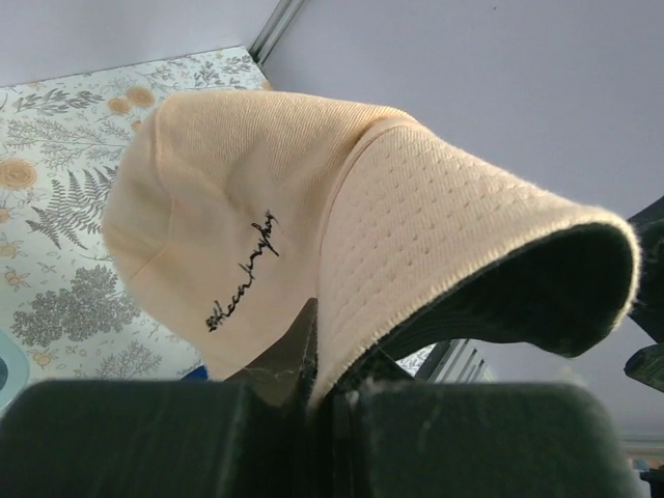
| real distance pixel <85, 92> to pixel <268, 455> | 26.7 inches |
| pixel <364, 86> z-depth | 28.9 inches |
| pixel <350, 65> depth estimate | 28.8 inches |
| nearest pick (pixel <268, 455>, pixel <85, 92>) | pixel <268, 455> |
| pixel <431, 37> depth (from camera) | 24.7 inches |
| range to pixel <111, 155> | 22.1 inches |
